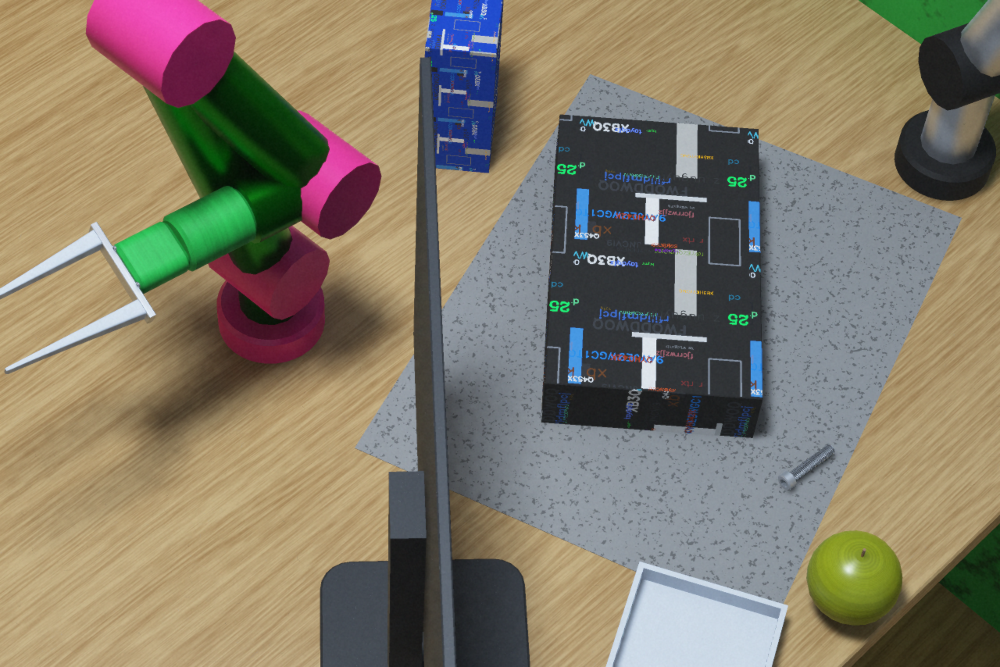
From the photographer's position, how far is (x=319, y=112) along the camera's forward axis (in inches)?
83.18

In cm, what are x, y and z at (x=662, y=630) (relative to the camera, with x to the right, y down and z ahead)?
(13.4, 24.5, 179.6)

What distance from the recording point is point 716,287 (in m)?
1.932

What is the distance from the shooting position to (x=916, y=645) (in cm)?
270.6

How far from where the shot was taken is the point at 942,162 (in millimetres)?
2065

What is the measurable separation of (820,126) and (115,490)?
2.550 ft

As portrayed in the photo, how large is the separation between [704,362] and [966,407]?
9.90 inches

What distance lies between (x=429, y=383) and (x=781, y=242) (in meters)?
0.676

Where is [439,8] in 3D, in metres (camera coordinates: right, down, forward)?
(-0.055, -0.295, 1.972)

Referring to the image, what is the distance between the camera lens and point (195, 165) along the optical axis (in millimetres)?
1685

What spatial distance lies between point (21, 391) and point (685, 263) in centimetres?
59.8

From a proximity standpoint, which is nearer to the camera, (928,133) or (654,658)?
(654,658)

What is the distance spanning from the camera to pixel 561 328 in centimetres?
189.7

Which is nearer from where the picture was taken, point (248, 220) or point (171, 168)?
point (248, 220)

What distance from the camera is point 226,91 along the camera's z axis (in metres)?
1.599

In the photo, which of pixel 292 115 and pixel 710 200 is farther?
pixel 710 200

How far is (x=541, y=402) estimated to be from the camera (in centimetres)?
192.0
